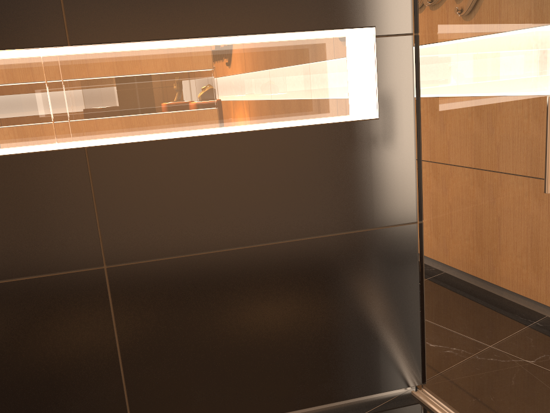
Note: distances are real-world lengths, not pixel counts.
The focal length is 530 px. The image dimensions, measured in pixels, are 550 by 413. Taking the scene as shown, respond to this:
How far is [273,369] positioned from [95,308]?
0.88 m

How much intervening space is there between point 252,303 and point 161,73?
43.4 inches

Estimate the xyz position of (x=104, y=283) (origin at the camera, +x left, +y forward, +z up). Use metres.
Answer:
(0.74, 2.32, -0.33)

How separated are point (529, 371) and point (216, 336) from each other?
4.38ft

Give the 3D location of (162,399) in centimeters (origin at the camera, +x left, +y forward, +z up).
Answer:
(53, 248, -90)

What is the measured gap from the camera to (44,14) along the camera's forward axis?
2.06 meters

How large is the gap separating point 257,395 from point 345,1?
6.12 feet

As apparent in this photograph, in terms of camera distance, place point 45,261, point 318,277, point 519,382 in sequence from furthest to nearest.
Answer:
point 318,277 > point 45,261 > point 519,382

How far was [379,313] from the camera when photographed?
2.62m

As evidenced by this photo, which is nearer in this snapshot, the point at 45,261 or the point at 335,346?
the point at 45,261

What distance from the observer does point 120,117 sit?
7.20 feet

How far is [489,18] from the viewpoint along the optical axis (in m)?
1.94

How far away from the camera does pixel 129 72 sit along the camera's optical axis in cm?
217

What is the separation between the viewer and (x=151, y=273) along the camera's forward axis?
7.71ft

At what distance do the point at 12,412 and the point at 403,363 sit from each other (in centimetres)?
185

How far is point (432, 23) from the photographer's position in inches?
88.0

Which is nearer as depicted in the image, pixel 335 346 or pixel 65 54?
pixel 65 54

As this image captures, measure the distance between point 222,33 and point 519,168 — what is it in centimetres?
129

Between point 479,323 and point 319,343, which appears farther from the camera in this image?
point 319,343

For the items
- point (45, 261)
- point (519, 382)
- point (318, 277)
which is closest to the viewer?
point (519, 382)

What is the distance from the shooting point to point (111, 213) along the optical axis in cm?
226

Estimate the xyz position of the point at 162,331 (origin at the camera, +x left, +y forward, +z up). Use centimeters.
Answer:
(51, 241, -57)

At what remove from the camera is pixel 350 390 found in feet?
8.79
